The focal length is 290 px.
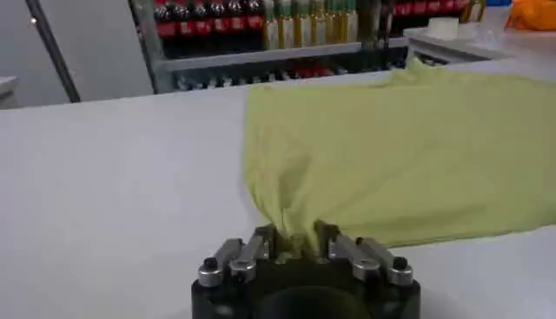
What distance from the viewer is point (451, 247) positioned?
0.21 metres

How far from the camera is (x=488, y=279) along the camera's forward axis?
18.3cm

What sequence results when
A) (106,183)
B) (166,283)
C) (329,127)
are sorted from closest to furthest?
(166,283) < (106,183) < (329,127)

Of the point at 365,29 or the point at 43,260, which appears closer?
the point at 43,260

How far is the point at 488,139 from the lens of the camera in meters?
0.32

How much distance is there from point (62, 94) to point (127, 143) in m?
1.71

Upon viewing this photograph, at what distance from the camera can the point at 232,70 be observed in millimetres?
1376

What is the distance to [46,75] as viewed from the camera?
5.294 feet

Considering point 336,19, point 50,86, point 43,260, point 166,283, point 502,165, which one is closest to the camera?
point 166,283

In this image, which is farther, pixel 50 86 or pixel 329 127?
pixel 50 86

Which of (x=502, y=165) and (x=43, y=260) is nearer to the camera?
(x=43, y=260)

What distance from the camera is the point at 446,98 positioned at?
424mm

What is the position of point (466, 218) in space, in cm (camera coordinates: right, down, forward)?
(14.7, 4.3, 22.4)

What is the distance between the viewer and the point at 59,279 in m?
0.21

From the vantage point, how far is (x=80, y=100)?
171.5 cm

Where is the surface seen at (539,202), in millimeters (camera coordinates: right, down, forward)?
(209, 32, 229)

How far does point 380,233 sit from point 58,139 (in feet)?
1.53

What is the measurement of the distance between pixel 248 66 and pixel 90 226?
1277 millimetres

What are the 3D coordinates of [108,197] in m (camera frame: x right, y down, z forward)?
(-0.175, 0.035, 0.293)

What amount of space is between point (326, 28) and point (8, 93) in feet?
3.69

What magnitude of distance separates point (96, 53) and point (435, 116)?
182.9 cm

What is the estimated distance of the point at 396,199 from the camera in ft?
0.82

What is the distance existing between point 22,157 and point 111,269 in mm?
292
